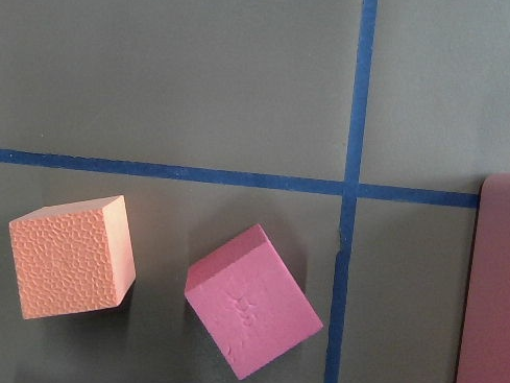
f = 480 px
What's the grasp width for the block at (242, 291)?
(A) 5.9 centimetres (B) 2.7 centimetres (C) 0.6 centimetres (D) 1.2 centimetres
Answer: (A) 5.9 centimetres
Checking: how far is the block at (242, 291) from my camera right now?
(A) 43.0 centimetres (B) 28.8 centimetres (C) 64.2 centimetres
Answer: (B) 28.8 centimetres
